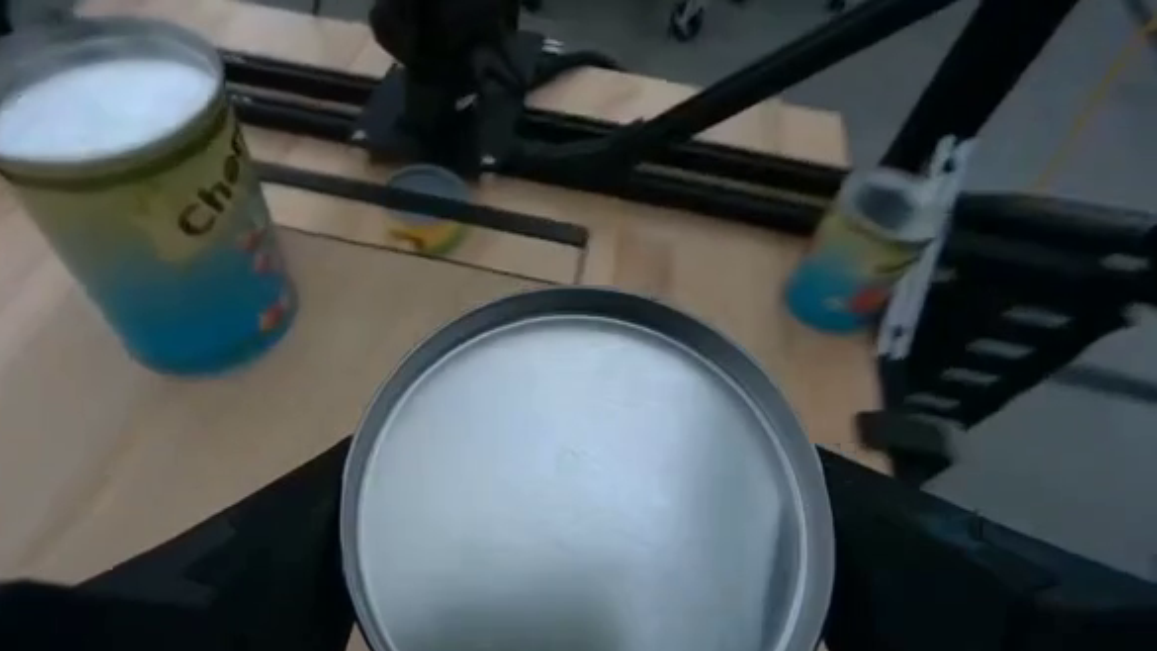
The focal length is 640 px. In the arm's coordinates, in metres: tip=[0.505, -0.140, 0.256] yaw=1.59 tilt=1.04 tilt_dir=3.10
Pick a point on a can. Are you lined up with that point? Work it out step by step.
Can: at (91, 111)
Spot straight below the gripper: (587, 474)
Error right in the image ≈ -0.131 m
Error up in the image ≈ 0.109 m
Image right, in the arm's axes = (cos(yaw), sin(yaw)) = (cos(1.59), sin(1.59)) = (-0.019, 1.000)
Image up, in the arm's axes = (-sin(yaw), cos(yaw)) = (-1.000, -0.019)
Move = error right * image right + error up * image up = -0.131 * (-0.019, 1.000) + 0.109 * (-1.000, -0.019) = (-0.107, -0.133) m
Target = tip + move = (0.505, -0.140) + (-0.107, -0.133) = (0.398, -0.273) m
Distance to move = sqrt((-0.107)^2 + (-0.133)^2) = 0.171 m
Lined up (within 0.02 m)? 0.171 >= 0.02, so no
